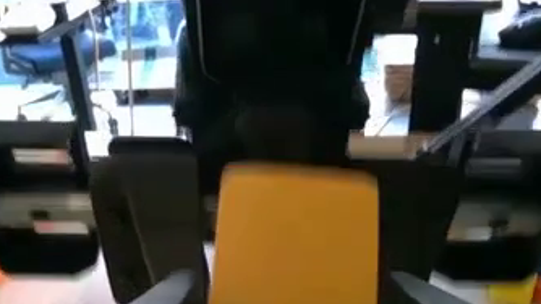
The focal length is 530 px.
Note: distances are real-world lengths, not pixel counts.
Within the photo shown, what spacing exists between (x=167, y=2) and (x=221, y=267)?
3369 mm

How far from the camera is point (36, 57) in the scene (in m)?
2.693

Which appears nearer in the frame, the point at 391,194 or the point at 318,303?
the point at 318,303

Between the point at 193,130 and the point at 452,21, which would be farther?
the point at 452,21

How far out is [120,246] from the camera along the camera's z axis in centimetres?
14.6

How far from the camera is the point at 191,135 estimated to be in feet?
0.527

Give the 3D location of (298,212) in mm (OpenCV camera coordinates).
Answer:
(5, 11, 95)

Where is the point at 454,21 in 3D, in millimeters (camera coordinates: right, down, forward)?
(264, -186, 804)

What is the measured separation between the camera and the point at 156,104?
10.565 feet

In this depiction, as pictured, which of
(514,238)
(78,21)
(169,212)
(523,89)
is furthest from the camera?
(78,21)

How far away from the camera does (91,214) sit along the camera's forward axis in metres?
0.158

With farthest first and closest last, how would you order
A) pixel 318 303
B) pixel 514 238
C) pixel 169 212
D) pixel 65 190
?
pixel 514 238 > pixel 65 190 > pixel 169 212 > pixel 318 303

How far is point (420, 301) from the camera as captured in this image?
8.6 cm

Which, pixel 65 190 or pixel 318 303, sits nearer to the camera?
pixel 318 303

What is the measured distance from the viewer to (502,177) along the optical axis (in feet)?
0.520

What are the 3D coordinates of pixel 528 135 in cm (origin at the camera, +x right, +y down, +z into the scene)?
(7.0, -0.4, 15.1)

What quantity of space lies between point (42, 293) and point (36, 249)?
1.073 feet

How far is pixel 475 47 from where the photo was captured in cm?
81.5

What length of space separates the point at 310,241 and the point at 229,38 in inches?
2.90

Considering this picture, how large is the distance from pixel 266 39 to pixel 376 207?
71mm

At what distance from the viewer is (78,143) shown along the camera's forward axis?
14.7 centimetres

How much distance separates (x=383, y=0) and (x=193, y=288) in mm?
99

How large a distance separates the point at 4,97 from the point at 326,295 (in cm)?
359.5
